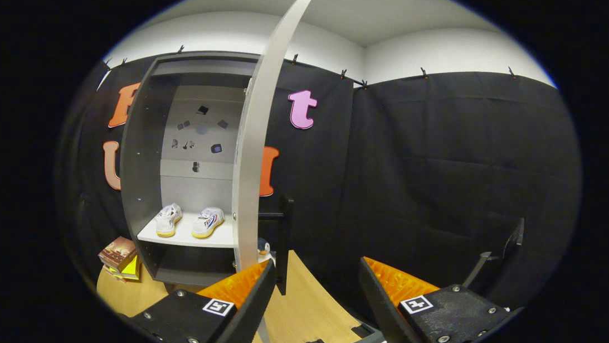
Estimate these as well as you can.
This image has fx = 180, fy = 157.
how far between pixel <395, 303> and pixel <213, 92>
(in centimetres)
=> roughly 86.9 centimetres
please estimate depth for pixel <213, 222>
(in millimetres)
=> It's about 562 millimetres away.
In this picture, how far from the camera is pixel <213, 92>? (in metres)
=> Somewhere near 0.645 metres.
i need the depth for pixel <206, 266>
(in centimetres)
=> Pixel <206, 266> sits about 56.5 centimetres away.
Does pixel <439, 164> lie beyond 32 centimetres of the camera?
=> Yes.
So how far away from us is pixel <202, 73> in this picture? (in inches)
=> Roughly 16.9 inches from the viewpoint.
